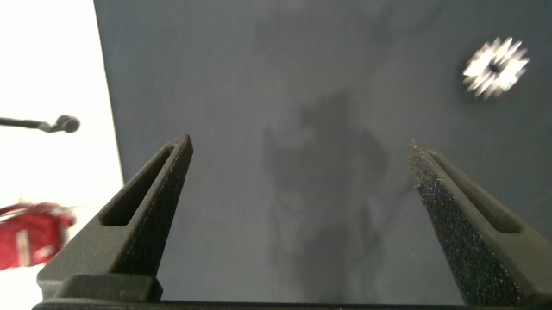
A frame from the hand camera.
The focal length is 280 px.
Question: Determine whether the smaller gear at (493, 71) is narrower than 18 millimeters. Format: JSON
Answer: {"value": false}

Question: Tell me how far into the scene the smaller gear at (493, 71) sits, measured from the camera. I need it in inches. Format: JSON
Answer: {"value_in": 9.4}

